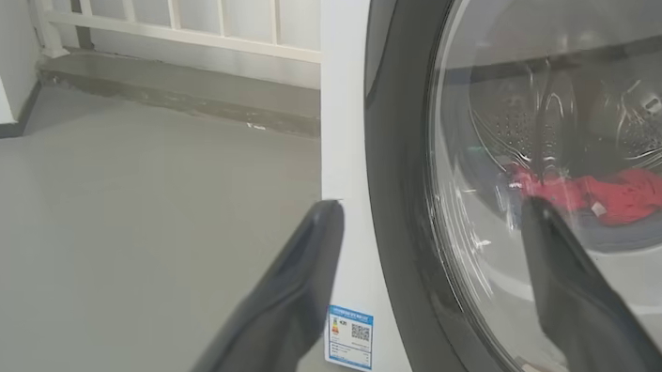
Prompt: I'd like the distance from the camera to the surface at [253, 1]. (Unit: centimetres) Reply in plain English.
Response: The surface at [253, 1] is at a depth of 128.0 cm.

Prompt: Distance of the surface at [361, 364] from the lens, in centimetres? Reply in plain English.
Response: The depth of the surface at [361, 364] is 67.1 cm.

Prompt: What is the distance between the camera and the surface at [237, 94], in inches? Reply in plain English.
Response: The surface at [237, 94] is at a depth of 58.5 in.

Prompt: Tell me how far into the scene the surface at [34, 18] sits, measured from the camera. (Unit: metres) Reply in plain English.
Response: The surface at [34, 18] lies at roughly 1.548 m from the camera.

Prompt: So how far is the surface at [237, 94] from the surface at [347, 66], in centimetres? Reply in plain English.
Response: The surface at [347, 66] lies at a distance from the surface at [237, 94] of about 108.2 cm.

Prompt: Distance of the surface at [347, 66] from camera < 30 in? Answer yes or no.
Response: yes

